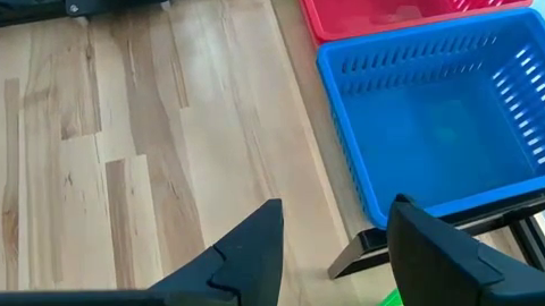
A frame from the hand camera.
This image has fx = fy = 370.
[INFO] camera depth of point x=0, y=17 (centimeters): 49
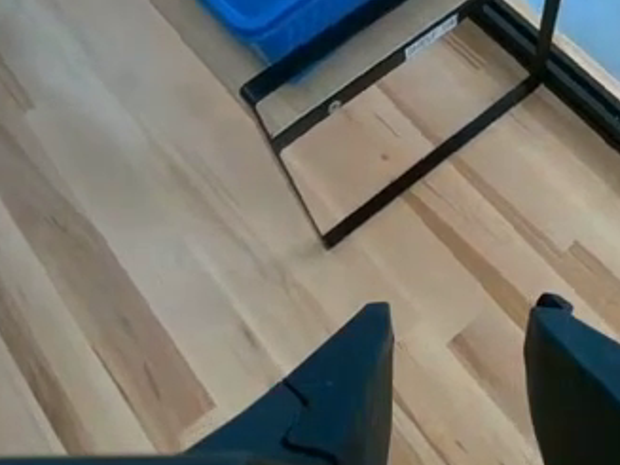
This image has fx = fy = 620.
[INFO] camera depth of point x=226, y=350 (centimeters): 42
